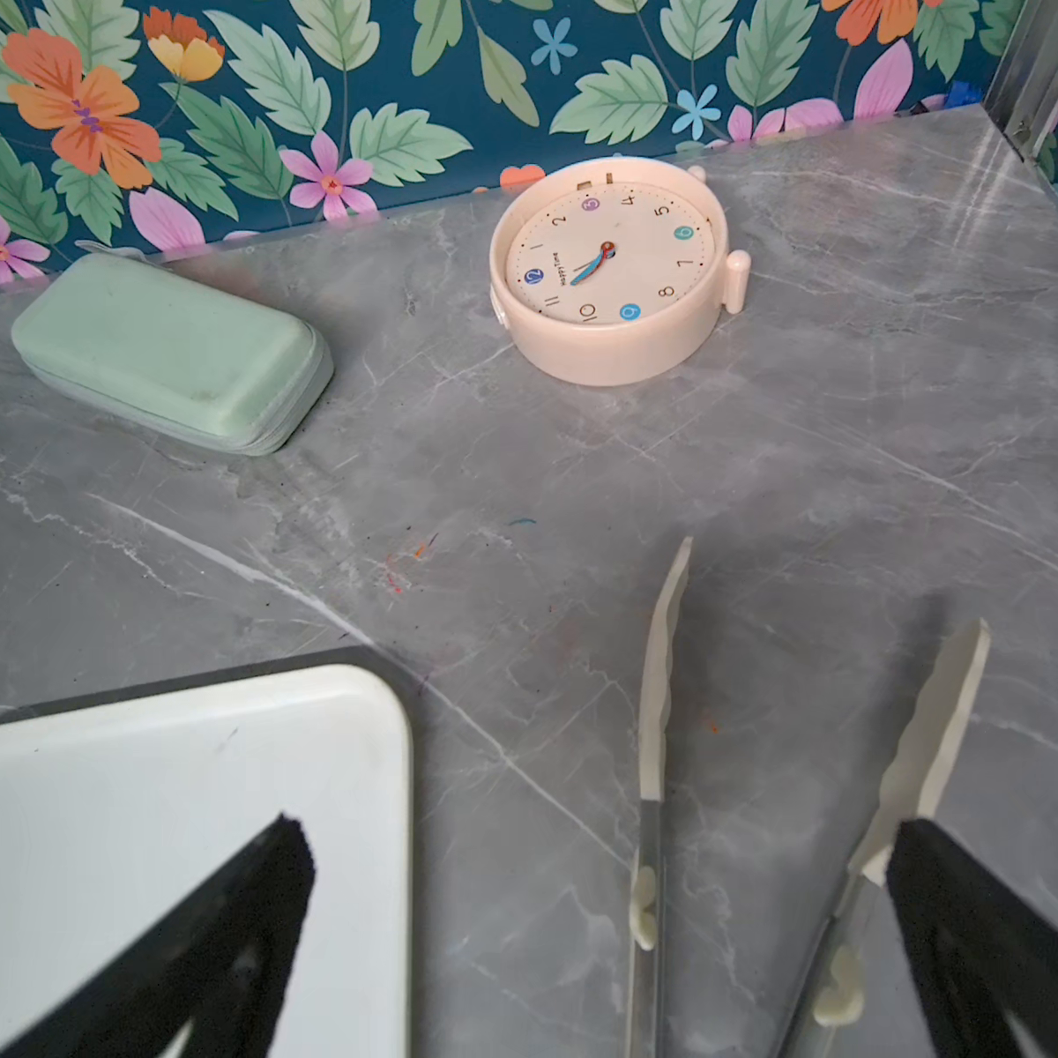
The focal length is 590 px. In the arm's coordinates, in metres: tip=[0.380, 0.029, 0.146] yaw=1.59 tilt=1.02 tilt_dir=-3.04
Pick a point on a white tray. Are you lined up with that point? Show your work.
White tray: pixel (54, 828)
Going straight down, the gripper lands at: (640, 871)
Error right in the picture ≈ -0.234 m
Error up in the picture ≈ 0.018 m
Picture right, in the arm's axes = (cos(yaw), sin(yaw)) = (cos(1.59), sin(1.59)) = (-0.019, 1.000)
Picture up, in the arm's axes = (-sin(yaw), cos(yaw)) = (-1.000, -0.019)
Move = error right × picture right + error up × picture up = -0.234 × (-0.019, 1.000) + 0.018 × (-1.000, -0.019) = (-0.014, -0.234) m
Goal = tip + move = (0.380, 0.029) + (-0.014, -0.234) = (0.366, -0.205) m
Distance to move = √((-0.014)² + (-0.234)²) = 0.234 m
Lined up (within 0.02 m)? 0.234 ≥ 0.02, so no
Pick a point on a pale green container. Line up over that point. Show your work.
Pale green container: pixel (153, 346)
Going straight down, the gripper lands at: (640, 871)
Error right in the picture ≈ -0.232 m
Error up in the picture ≈ 0.219 m
Picture right, in the arm's axes = (cos(yaw), sin(yaw)) = (cos(1.59), sin(1.59)) = (-0.019, 1.000)
Picture up, in the arm's axes = (-sin(yaw), cos(yaw)) = (-1.000, -0.019)
Move = error right × picture right + error up × picture up = -0.232 × (-0.019, 1.000) + 0.219 × (-1.000, -0.019) = (-0.215, -0.236) m
Goal = tip + move = (0.380, 0.029) + (-0.215, -0.236) = (0.165, -0.207) m
Distance to move = √((-0.215)² + (-0.236)²) = 0.319 m
Already lined up (within 0.02 m)? 0.319 ≥ 0.02, so no
